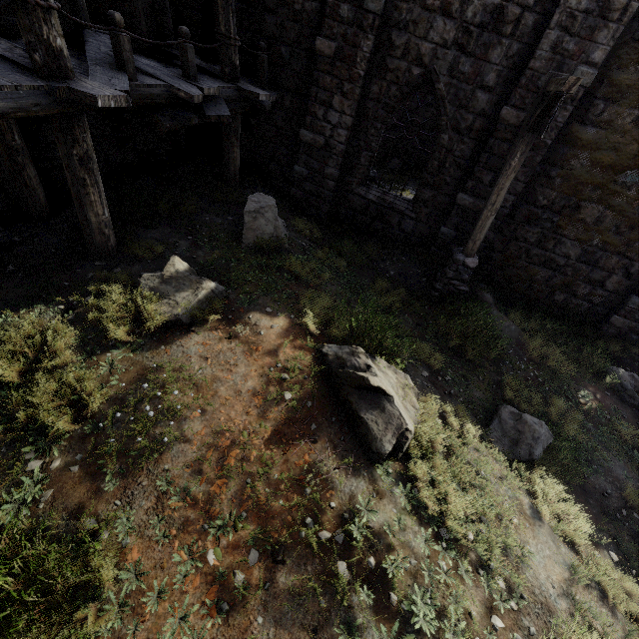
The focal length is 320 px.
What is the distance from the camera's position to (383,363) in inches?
196

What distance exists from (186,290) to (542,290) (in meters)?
9.78

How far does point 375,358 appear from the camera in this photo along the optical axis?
193 inches

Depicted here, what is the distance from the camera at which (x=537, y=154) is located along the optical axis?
24.8 feet

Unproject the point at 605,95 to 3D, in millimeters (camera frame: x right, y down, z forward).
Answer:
(6169, -4834, 6891)

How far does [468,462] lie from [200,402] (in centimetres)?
384

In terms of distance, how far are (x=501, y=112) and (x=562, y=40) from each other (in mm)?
1443

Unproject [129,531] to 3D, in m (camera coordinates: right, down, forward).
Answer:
(-1.84, 2.05, 3.08)

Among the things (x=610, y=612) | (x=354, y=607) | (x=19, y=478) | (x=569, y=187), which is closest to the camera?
(x=354, y=607)

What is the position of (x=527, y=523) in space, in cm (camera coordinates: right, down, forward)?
(271, 265, 415)

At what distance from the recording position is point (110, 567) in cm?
280

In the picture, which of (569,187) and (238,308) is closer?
(238,308)

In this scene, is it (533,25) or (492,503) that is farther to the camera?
(533,25)

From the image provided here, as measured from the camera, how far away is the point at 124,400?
3.95 m

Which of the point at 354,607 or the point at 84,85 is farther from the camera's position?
the point at 84,85

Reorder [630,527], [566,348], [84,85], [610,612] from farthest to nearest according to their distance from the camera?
[566,348] > [630,527] > [84,85] > [610,612]

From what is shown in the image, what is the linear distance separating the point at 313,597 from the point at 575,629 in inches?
106

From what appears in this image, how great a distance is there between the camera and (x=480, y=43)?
278 inches

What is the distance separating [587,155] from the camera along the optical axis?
752 centimetres

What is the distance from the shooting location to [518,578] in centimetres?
348

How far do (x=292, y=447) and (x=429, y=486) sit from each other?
1740 mm

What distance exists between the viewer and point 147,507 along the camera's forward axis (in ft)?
10.7

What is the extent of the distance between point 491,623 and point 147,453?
3947 mm
